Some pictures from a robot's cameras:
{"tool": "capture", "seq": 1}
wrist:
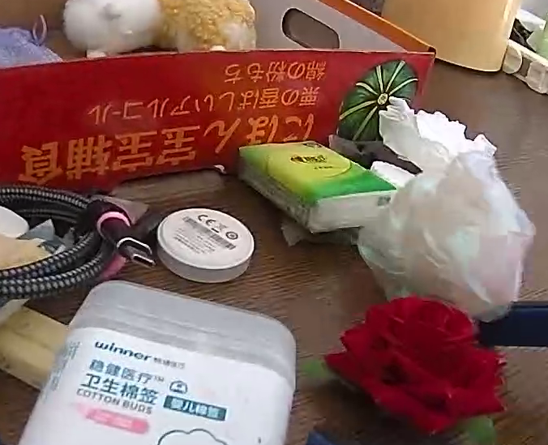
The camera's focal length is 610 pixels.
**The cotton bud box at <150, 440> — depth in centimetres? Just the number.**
12.9

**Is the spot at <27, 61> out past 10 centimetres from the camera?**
Yes

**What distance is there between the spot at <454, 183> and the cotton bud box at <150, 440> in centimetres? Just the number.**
15.5

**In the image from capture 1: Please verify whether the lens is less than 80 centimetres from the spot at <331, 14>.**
Yes

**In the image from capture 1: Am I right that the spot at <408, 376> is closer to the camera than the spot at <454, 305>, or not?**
Yes

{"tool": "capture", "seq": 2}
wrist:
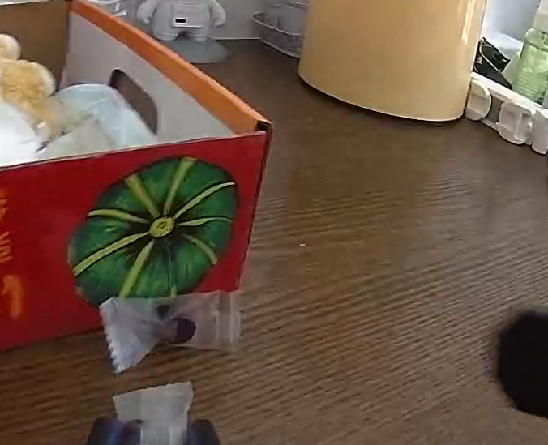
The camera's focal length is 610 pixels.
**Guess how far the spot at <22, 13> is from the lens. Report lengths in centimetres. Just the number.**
33.6

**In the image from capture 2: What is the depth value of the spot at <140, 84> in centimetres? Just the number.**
28.2

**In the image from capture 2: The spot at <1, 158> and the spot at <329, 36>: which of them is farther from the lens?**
spot at <329, 36>

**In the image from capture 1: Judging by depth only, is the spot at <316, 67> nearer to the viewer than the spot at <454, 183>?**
No

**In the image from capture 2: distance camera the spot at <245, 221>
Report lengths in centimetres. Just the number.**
21.2

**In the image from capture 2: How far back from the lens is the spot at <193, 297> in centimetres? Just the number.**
20.5

